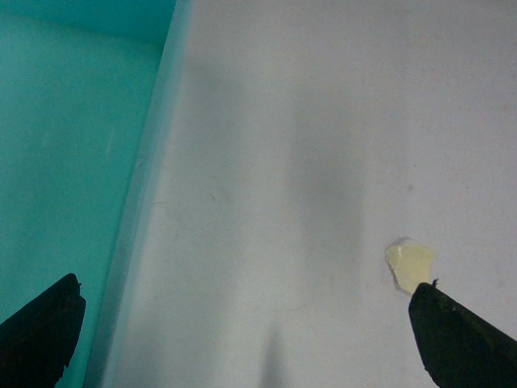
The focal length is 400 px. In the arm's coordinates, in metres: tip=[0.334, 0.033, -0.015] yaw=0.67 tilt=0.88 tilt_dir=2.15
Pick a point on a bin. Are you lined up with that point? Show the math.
Bin: pixel (6, 152)
Where the gripper would land, going straight down: (214, 312)
Error right in the picture: about -0.103 m
Error up in the picture: about 0.073 m
Picture right, in the arm's axes = (cos(yaw), sin(yaw)) = (cos(0.67), sin(0.67)) = (0.784, 0.621)
Picture up, in the arm's axes = (-sin(yaw), cos(yaw)) = (-0.621, 0.784)
Move = error right * picture right + error up * picture up = -0.103 * (0.784, 0.621) + 0.073 * (-0.621, 0.784) = (-0.126, -0.007) m
Goal = tip + move = (0.334, 0.033) + (-0.126, -0.007) = (0.208, 0.026) m
Length of the move = sqrt((-0.126)^2 + (-0.007)^2) = 0.126 m
Lined up (within 0.02 m)? 0.126 >= 0.02, so no
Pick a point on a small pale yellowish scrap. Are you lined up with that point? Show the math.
Small pale yellowish scrap: pixel (408, 263)
Where the gripper would land, going straight down: (214, 312)
Error right in the picture: about 0.095 m
Error up in the picture: about 0.024 m
Picture right, in the arm's axes = (cos(yaw), sin(yaw)) = (cos(0.67), sin(0.67)) = (0.784, 0.621)
Picture up, in the arm's axes = (-sin(yaw), cos(yaw)) = (-0.621, 0.784)
Move = error right * picture right + error up * picture up = 0.095 * (0.784, 0.621) + 0.024 * (-0.621, 0.784) = (0.060, 0.078) m
Goal = tip + move = (0.334, 0.033) + (0.060, 0.078) = (0.394, 0.111) m
Length of the move = sqrt(0.060^2 + 0.078^2) = 0.098 m
Lined up (within 0.02 m)? 0.098 >= 0.02, so no
